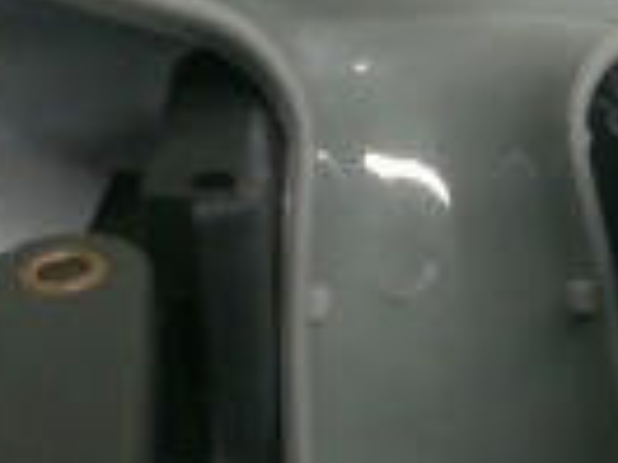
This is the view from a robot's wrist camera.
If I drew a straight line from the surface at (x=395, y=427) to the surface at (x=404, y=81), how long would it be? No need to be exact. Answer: 34 millimetres
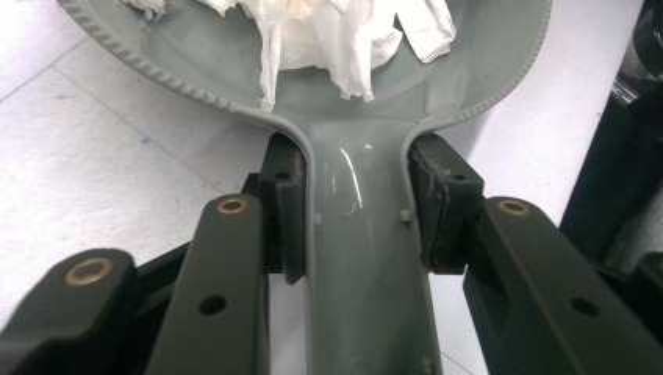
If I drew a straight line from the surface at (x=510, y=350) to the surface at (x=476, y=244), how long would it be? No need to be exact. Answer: 23 millimetres
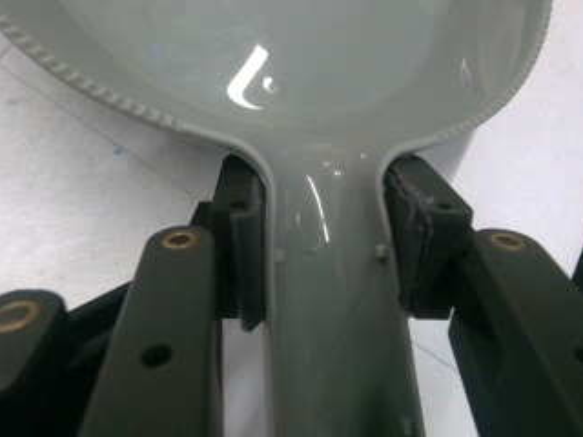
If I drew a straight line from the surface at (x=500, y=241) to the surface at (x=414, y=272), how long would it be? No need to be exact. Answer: 18 millimetres
